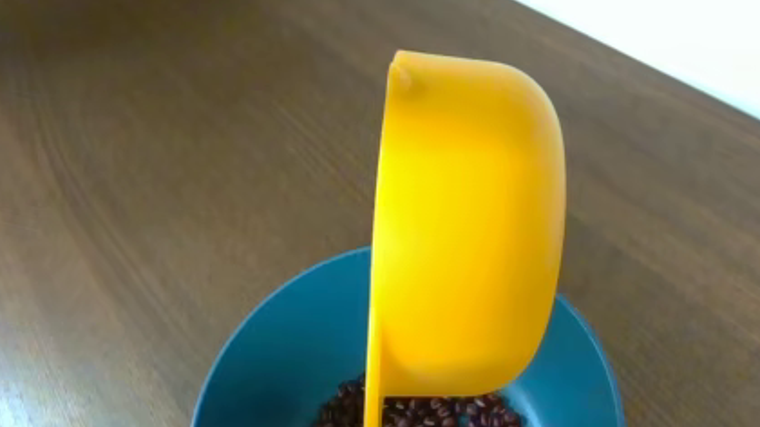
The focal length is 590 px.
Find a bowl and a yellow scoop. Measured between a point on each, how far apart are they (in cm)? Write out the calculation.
Bowl: pixel (290, 355), depth: about 28.9 cm
Yellow scoop: pixel (471, 167), depth: about 9.6 cm
Difference across the image: about 7.7 cm
Depth difference = 28.9 - 9.6 = 19.3 cm
Total distance = sqrt(difference across the image^2 + depth difference^2) = sqrt(7.7^2 + 19.3^2) = 20.8 cm
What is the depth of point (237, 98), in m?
0.528
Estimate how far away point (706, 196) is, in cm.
38.0
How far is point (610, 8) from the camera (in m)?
0.451
